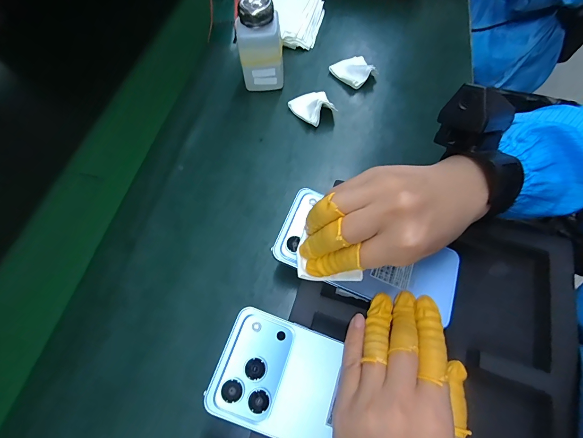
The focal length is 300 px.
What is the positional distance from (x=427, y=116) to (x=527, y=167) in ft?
0.538

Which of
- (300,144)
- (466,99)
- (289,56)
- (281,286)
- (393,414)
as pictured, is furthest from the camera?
(289,56)

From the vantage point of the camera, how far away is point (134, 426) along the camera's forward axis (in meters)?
0.248

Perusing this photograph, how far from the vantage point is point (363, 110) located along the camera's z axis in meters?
0.396

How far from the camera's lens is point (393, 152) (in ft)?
1.160

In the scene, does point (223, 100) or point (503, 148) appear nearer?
point (503, 148)

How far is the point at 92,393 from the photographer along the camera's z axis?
26.1cm

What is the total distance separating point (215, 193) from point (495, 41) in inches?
26.62

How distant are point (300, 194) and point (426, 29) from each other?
14.44 inches

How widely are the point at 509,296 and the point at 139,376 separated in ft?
1.092

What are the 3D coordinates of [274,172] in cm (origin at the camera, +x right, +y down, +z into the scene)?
(-2.0, -5.5, 36.0)

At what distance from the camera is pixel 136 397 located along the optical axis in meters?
0.258

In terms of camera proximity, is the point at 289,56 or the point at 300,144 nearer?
the point at 300,144

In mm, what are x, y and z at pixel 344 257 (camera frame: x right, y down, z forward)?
(38, 27, 218)

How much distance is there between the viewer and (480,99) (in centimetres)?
20.4

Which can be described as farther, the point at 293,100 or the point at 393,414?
the point at 293,100

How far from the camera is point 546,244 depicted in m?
0.269

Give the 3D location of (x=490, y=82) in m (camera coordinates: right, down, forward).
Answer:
(0.436, -0.300, 0.667)

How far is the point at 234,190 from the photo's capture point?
34.6 cm

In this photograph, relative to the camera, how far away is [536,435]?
0.224 meters

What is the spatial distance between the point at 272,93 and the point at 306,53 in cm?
9.6

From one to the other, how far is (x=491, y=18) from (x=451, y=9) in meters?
0.238

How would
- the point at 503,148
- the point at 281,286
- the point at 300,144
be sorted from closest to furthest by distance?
1. the point at 503,148
2. the point at 281,286
3. the point at 300,144
